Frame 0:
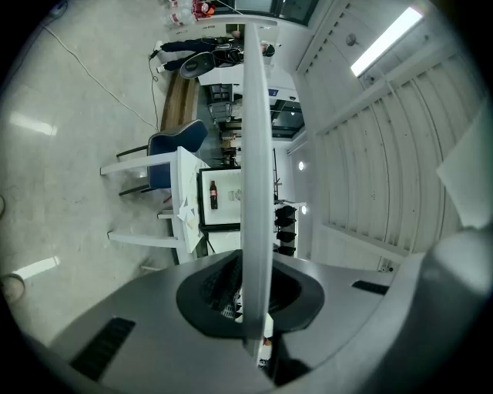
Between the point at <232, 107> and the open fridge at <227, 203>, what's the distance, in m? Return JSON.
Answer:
{"result_m": 3.68}
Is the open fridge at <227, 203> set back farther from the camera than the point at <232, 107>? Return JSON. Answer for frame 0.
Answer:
{"result": false}
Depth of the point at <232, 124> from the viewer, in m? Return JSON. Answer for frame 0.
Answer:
{"result_m": 4.17}
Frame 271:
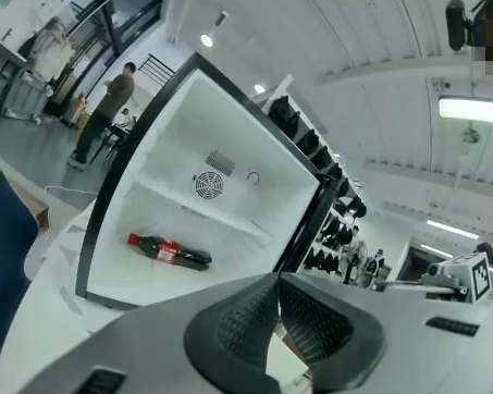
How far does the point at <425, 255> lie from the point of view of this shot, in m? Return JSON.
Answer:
{"result_m": 2.81}
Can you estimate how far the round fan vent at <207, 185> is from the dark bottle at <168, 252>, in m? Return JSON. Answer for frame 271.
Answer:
{"result_m": 0.21}
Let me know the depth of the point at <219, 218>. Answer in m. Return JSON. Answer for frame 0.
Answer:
{"result_m": 0.87}
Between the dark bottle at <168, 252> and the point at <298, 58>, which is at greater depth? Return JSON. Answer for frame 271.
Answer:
{"result": "point at <298, 58>"}
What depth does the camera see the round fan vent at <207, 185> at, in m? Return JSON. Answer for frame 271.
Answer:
{"result_m": 0.47}
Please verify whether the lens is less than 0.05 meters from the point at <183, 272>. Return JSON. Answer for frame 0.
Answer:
{"result": false}
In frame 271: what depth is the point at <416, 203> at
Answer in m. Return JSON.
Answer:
{"result_m": 2.28}
